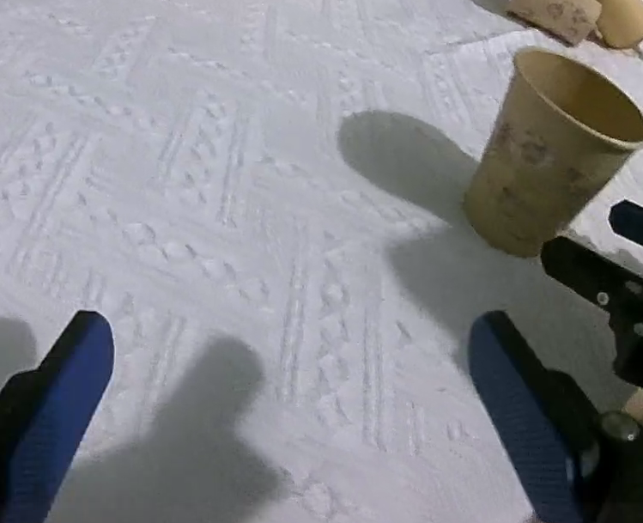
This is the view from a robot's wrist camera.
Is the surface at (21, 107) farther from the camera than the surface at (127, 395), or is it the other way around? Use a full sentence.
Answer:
Seen from the camera, of the surface at (21, 107) and the surface at (127, 395) the further one is the surface at (21, 107).
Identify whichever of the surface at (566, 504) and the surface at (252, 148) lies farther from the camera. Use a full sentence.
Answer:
As for the surface at (566, 504) and the surface at (252, 148), the farther away is the surface at (252, 148).
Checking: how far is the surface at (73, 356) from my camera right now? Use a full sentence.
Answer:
Relative to the camera, the surface at (73, 356) sits at a depth of 3.9 in.
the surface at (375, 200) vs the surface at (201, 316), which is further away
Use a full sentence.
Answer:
In this photo, of the surface at (375, 200) and the surface at (201, 316), the more distant one is the surface at (375, 200).
